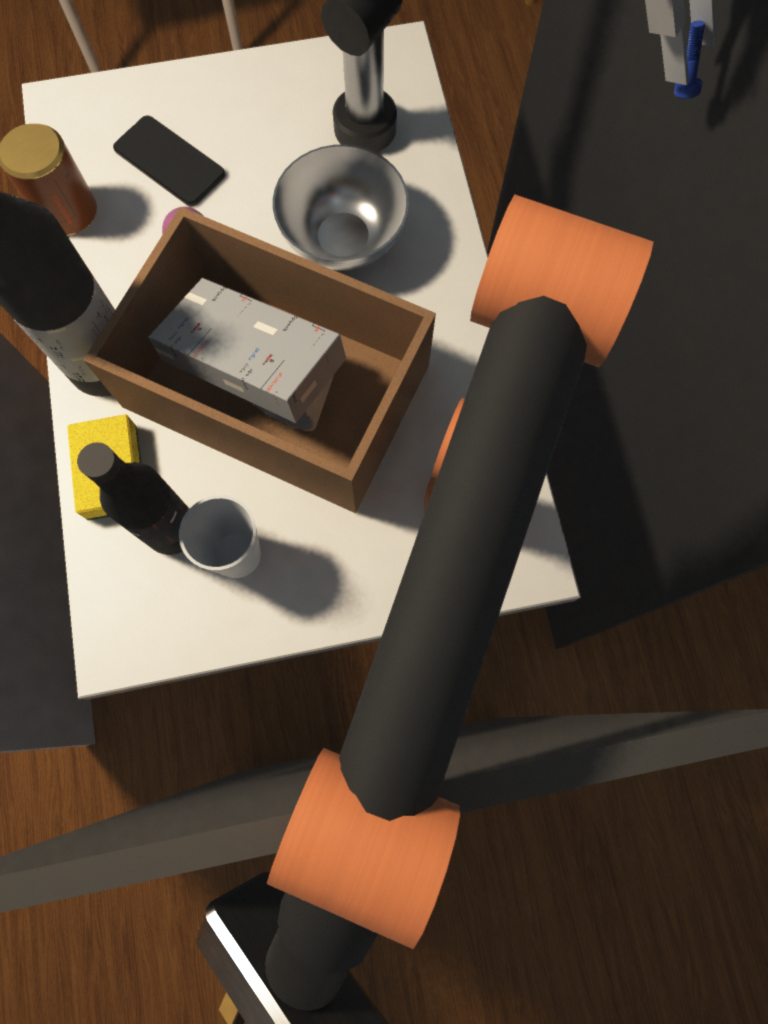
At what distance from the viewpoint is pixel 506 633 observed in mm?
1694

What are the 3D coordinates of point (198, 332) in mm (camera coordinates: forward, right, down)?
(788, -192, -186)

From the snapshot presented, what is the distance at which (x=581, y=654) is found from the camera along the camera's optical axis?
5.519ft

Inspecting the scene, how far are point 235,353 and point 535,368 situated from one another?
0.433 meters

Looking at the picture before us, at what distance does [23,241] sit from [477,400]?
452 millimetres

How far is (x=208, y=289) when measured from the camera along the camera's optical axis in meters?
0.816

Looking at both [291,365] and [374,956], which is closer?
[291,365]

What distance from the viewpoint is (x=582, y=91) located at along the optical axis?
3.230 feet

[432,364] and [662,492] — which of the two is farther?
[662,492]

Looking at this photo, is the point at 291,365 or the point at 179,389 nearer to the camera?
the point at 291,365

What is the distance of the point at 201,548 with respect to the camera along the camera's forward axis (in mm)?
788

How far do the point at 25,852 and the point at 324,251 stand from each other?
0.707m

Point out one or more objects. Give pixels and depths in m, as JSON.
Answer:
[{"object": "phone", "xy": [169, 160], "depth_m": 0.962}, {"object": "bolt", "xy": [692, 62], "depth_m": 0.659}]

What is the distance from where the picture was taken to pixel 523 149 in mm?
1258

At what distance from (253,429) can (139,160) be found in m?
0.460

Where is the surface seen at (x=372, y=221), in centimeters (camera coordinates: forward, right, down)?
(94.1, -1.4, -36.0)

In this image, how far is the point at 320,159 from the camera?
911 millimetres

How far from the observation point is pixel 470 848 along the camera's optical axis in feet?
5.170
